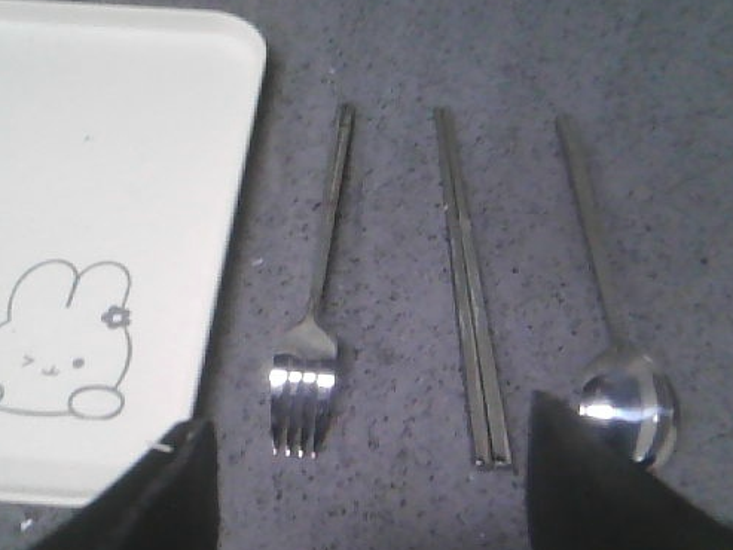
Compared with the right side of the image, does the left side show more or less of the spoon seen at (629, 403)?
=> Less.
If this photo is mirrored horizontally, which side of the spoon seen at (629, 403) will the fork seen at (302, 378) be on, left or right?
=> Right.
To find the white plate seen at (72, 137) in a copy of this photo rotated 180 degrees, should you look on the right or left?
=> Right.
